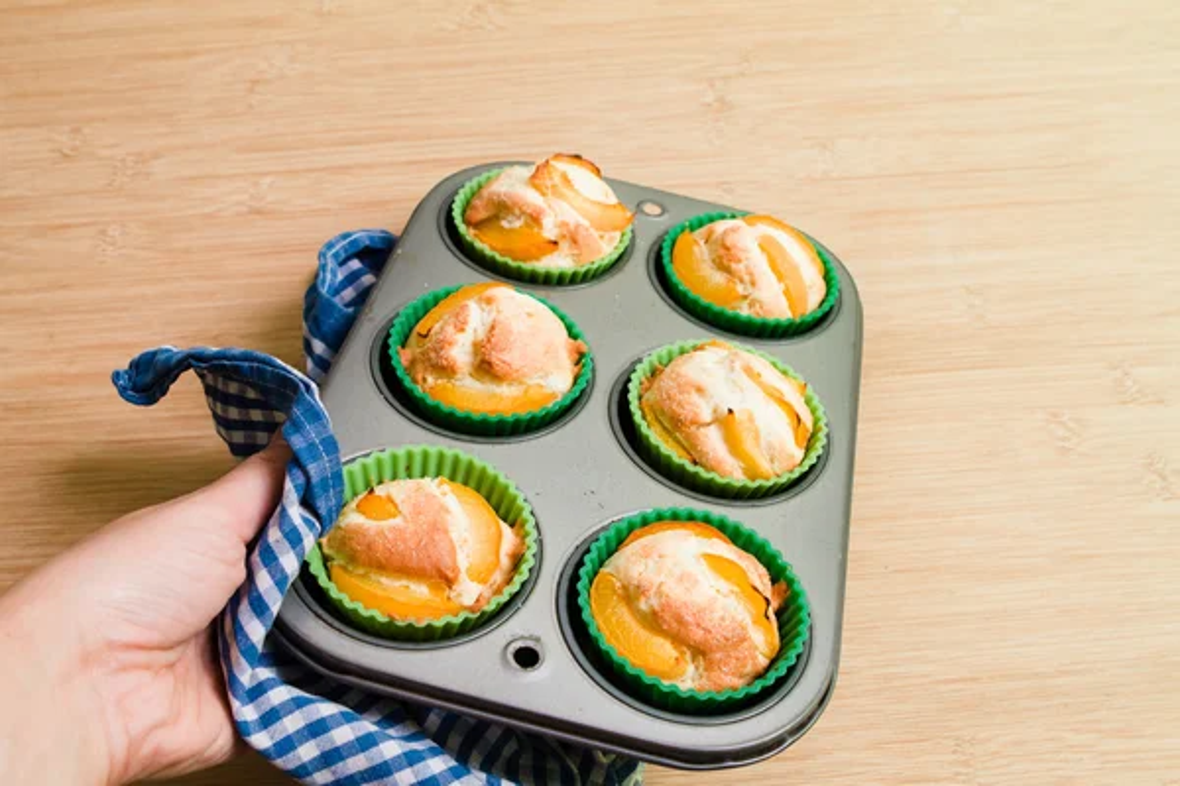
camera-to-surface at (329, 564) distance (mm)	545
camera depth of the baked muffin @ (421, 549) (mm)	534
true distance the green silicone cupcake liner @ (457, 474) to the muffin tin @ (587, 500) (mm)	45
